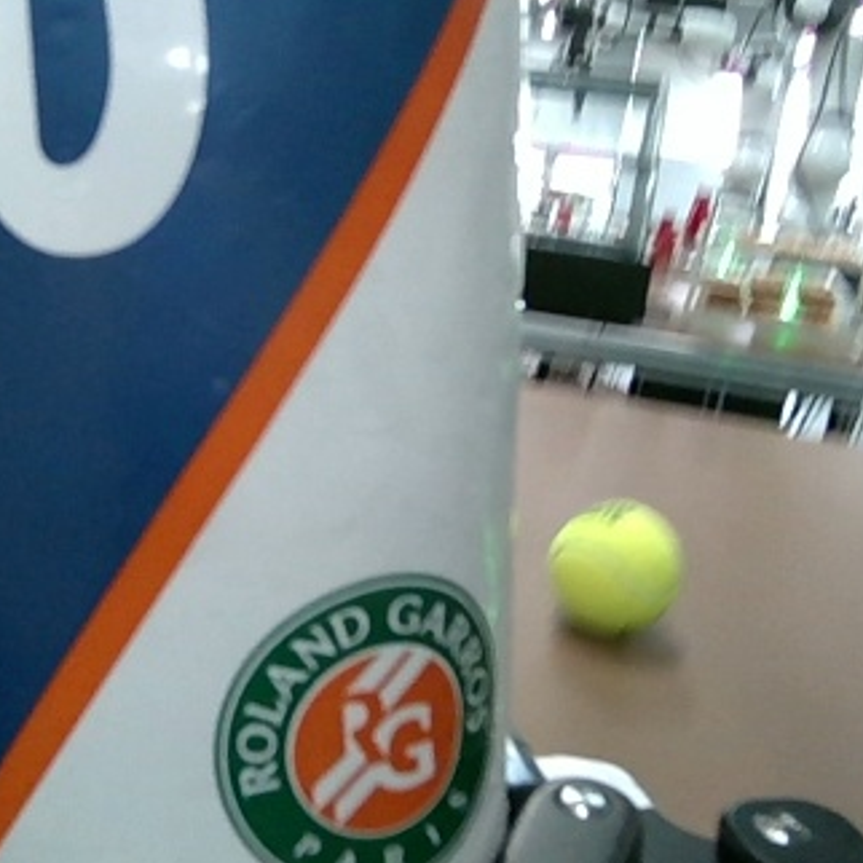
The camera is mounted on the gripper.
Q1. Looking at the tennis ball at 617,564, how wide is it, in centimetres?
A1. 6.7 cm

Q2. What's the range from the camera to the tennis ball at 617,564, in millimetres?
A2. 533 mm

